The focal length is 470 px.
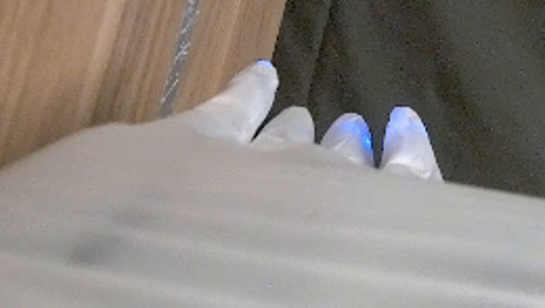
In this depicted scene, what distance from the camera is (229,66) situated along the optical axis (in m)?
0.391

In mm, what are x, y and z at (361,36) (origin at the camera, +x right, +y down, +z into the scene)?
(102, -124, 517)

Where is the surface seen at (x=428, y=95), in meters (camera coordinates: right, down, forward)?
(0.179, -0.061, 0.510)

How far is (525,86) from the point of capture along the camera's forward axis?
49.2 cm

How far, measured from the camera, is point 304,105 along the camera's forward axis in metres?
0.532

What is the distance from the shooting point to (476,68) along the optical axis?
0.499 meters

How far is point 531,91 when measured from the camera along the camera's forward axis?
1.610ft

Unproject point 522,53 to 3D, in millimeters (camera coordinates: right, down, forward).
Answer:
(292, -106, 490)

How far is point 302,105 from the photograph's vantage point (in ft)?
1.744

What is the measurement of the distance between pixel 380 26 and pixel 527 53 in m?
0.177

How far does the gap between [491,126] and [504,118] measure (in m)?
0.018

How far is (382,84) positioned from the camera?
20.35 inches

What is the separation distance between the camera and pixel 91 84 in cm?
21.3

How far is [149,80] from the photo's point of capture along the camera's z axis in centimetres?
26.4
